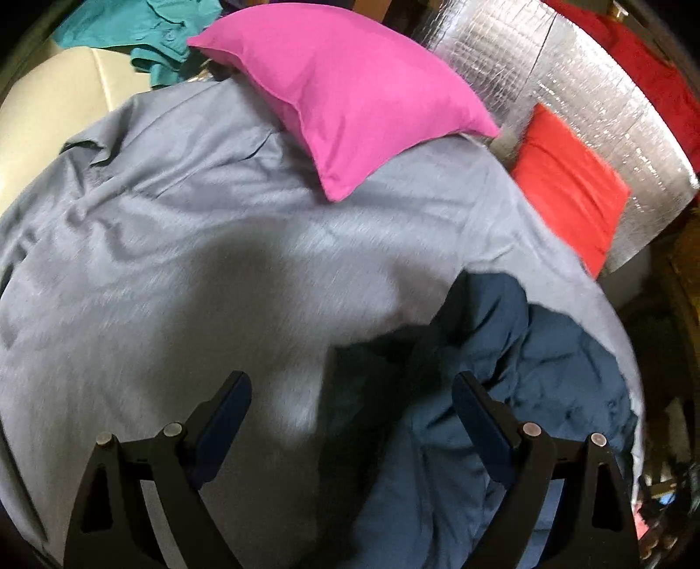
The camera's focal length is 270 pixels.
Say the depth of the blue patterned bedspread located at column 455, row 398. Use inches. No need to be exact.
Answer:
Not in frame
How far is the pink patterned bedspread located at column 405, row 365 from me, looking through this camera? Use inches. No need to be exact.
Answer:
Not visible
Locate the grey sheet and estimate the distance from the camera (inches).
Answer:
column 183, row 262, 7 in
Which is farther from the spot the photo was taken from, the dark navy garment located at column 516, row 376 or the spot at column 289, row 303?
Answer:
spot at column 289, row 303
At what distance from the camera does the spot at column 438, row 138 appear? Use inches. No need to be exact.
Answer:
14
